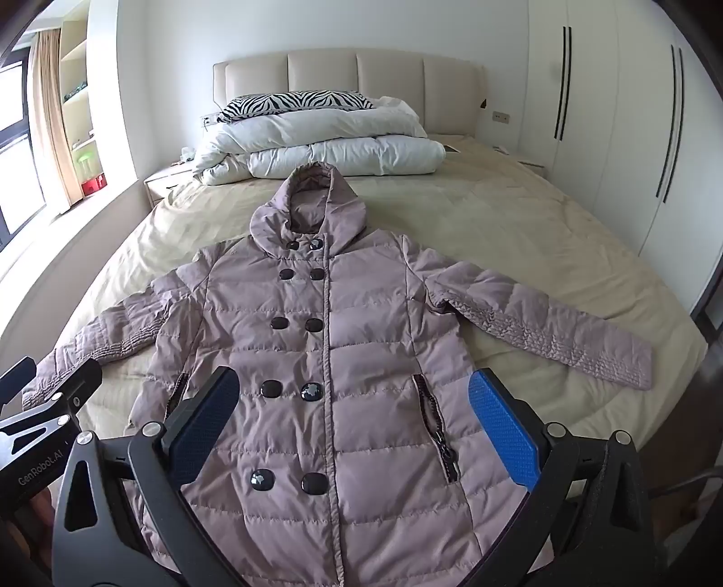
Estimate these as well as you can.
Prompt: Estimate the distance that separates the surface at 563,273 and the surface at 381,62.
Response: ~1584 mm

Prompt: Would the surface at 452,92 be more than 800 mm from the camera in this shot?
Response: Yes

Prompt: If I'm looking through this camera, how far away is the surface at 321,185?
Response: ~673 mm

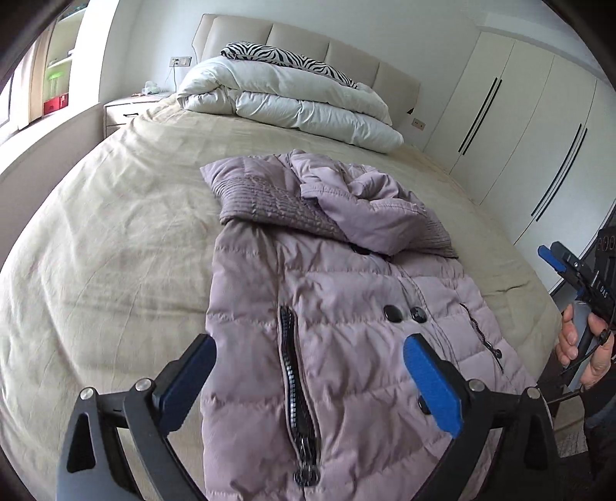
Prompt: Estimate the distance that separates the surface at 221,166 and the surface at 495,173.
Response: ~1979 mm

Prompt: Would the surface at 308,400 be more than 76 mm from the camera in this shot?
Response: Yes

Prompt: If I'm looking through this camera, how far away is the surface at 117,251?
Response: ~194 mm

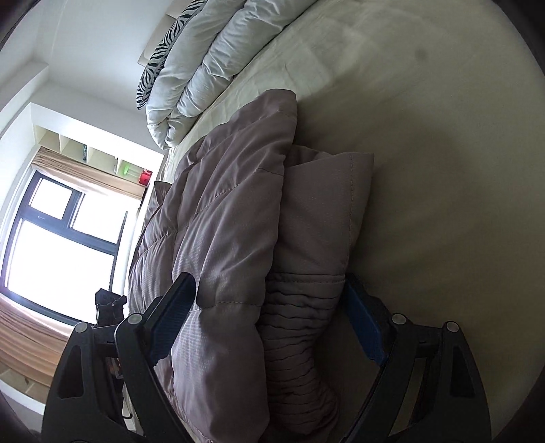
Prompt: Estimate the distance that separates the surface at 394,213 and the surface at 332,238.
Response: ~40 mm

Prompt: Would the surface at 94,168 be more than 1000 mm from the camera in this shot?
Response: Yes

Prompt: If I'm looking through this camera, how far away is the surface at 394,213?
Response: ~102 mm

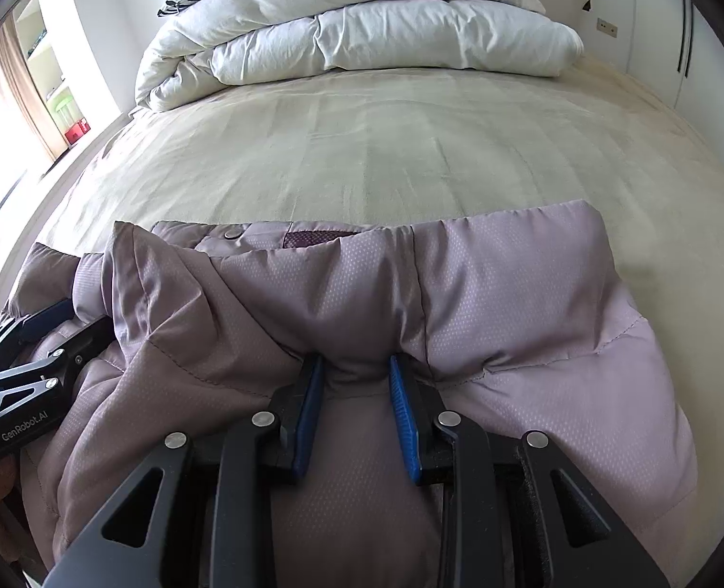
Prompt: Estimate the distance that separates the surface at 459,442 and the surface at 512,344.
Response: ~53 mm

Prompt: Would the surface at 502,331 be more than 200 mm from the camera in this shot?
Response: No

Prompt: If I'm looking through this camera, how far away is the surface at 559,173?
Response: ~211 mm

